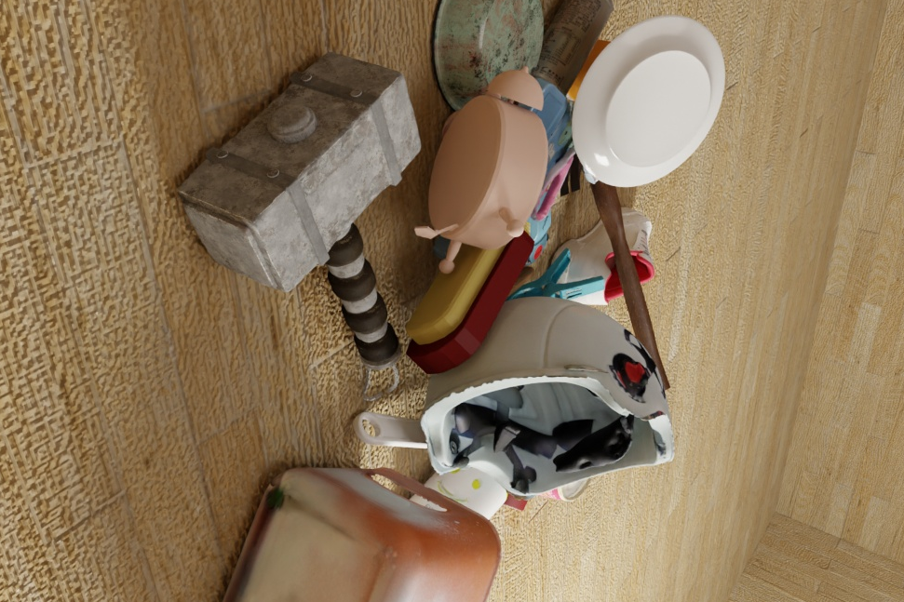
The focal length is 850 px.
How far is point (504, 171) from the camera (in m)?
0.88
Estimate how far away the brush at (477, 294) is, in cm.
80.3
